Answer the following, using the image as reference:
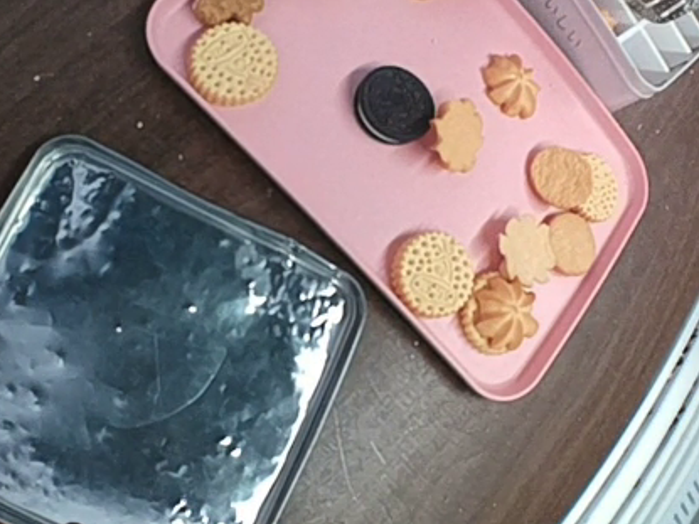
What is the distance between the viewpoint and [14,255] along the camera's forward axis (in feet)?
0.782

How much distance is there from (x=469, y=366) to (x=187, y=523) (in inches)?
6.90

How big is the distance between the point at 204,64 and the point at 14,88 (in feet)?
0.336

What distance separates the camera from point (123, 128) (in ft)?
0.881

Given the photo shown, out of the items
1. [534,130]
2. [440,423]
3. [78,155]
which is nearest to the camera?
[78,155]

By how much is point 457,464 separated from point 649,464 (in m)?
0.175

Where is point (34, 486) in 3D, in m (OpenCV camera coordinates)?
(-0.149, 0.108, 0.227)

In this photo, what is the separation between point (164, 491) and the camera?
0.822 ft

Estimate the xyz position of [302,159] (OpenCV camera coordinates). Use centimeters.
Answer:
(-2.5, -5.4, 29.7)

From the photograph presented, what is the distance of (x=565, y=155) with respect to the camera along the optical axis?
1.139 feet

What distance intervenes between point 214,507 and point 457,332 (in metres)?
0.162

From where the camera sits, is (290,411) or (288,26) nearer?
(290,411)

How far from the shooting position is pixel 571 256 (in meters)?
0.346

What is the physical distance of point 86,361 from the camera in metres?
0.246

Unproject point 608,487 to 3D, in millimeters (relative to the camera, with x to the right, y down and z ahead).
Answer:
(185, 156, 350)

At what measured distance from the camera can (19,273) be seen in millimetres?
239

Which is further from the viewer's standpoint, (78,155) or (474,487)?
(474,487)

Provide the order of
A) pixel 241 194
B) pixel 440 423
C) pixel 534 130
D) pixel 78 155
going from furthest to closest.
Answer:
pixel 534 130 > pixel 440 423 > pixel 241 194 > pixel 78 155

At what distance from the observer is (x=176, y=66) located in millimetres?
277

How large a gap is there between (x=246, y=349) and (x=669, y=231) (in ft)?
1.099

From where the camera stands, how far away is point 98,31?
269 mm

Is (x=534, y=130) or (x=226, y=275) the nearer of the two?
(x=226, y=275)

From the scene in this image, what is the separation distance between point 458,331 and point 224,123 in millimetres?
171
